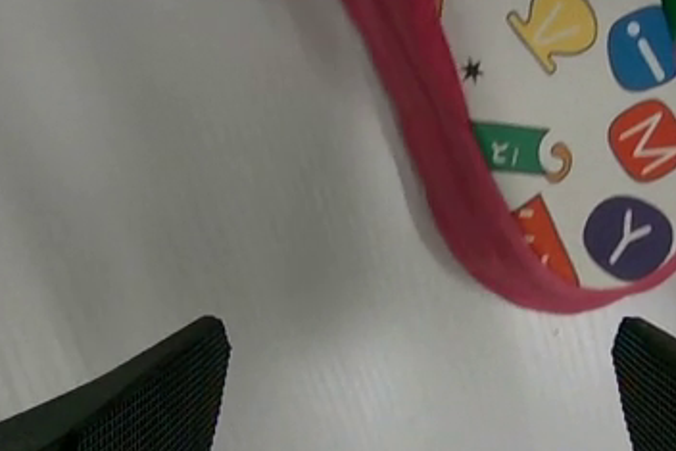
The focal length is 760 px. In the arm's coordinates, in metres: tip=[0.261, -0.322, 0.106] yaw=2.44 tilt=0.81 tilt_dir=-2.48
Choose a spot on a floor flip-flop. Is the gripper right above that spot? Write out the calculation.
Floor flip-flop: pixel (531, 56)
Spot straight below the gripper: (359, 285)
Gap right in the picture ≈ 0.042 m
Gap up in the picture ≈ 0.067 m
Picture right, in the arm's axes = (cos(yaw), sin(yaw)) = (cos(2.44), sin(2.44)) = (-0.764, 0.645)
Picture up, in the arm's axes = (-sin(yaw), cos(yaw)) = (-0.645, -0.764)
Move = gap right · picture right + gap up · picture up = 0.042 · (-0.764, 0.645) + 0.067 · (-0.645, -0.764) = (-0.075, -0.024) m
New position = tip + move = (0.261, -0.322) + (-0.075, -0.024) = (0.186, -0.346) m
Length of the move = √((-0.075)² + (-0.024)²) = 0.079 m
Lined up (within 0.02 m)? 0.079 ≥ 0.02, so no
